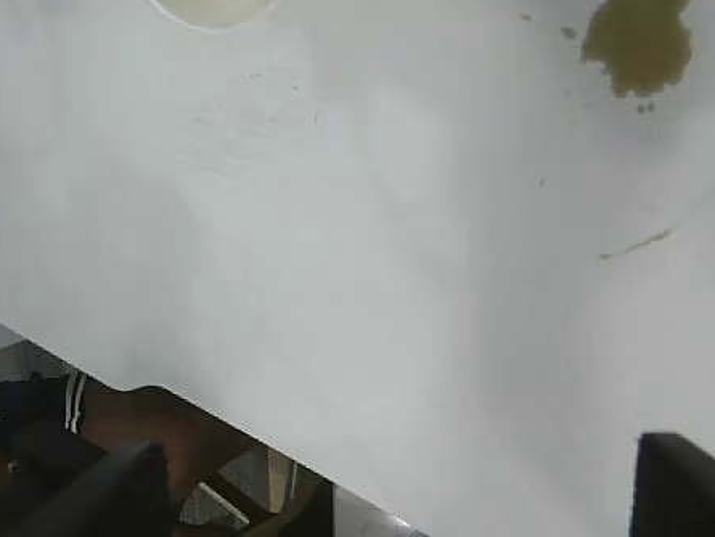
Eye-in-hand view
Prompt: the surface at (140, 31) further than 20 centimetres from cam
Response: yes

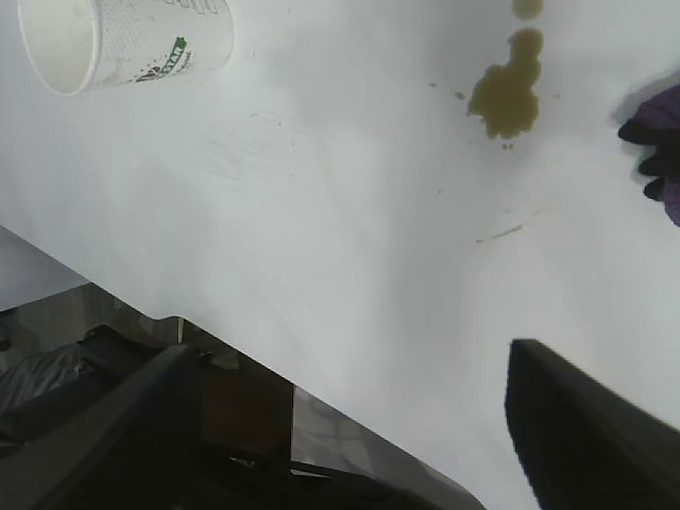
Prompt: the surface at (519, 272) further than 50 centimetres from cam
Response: no

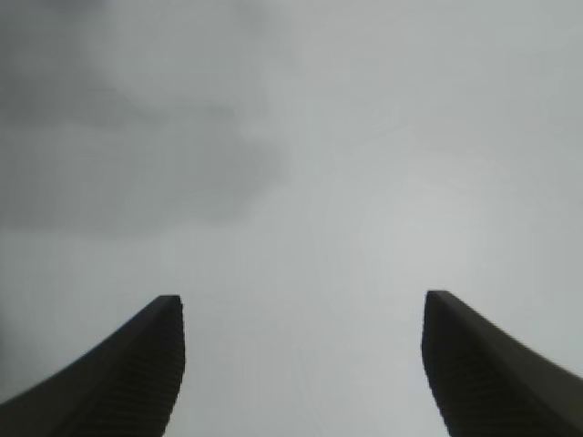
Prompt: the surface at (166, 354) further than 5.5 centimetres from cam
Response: yes

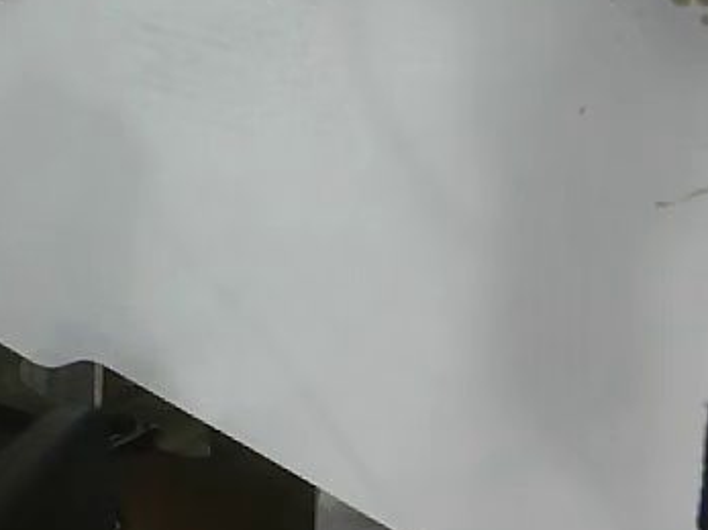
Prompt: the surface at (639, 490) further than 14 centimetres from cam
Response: yes

